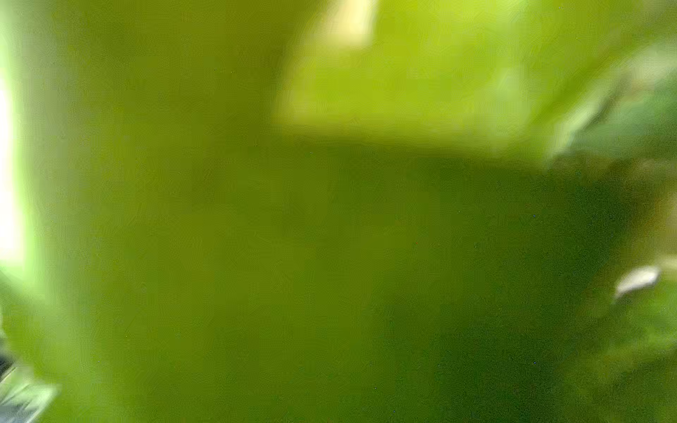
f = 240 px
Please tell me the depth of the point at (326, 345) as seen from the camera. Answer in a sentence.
The depth is 5.7 centimeters.
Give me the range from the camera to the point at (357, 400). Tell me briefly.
5.4 centimeters, roughly.
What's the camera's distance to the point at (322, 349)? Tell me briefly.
5.7 centimeters.
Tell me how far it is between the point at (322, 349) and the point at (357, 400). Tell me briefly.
Approximately 1.3 centimeters.
